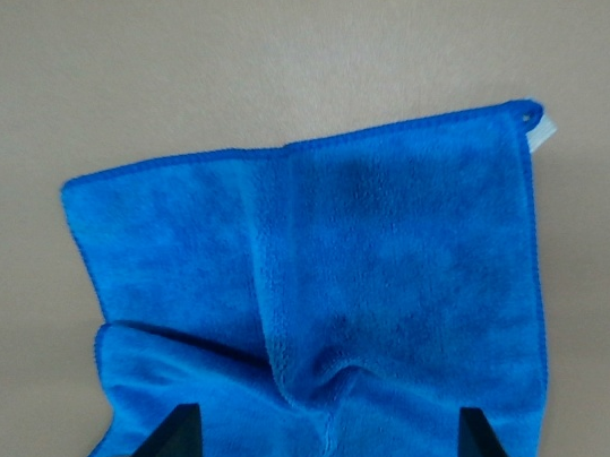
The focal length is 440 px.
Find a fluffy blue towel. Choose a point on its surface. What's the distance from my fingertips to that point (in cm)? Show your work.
Where the fingertips would meet: at (333, 416), depth ≈ 16.4 cm
Fluffy blue towel: at (333, 292), depth ≈ 23.8 cm
Forward = object depth - fingertip depth = 23.8 - 16.4 = 7.4 cm
Right of the fingertips ≈ -0.5 cm
Down from the fingertips ≈ -4.1 cm
Distance = sqrt(forward^2 + right^2 + down^2) = sqrt(7.4^2 + (-0.5)^2 + (-4.1)^2) = 8.5 cm
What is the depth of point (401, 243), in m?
0.230
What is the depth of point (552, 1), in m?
0.201
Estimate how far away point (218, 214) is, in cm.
22.6
